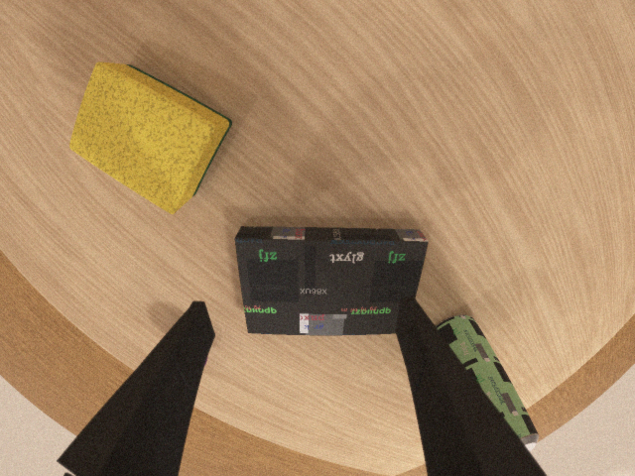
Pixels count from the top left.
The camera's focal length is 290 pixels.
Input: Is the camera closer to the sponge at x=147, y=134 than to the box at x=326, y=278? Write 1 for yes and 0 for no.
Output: 1
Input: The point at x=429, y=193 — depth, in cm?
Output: 18.7 centimeters.
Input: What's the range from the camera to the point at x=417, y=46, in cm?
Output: 14.4 centimeters.
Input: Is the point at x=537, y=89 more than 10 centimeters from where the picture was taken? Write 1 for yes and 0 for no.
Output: 1
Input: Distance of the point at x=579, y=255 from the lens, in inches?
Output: 8.4 inches.
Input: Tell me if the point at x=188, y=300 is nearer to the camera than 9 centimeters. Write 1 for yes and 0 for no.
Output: 0
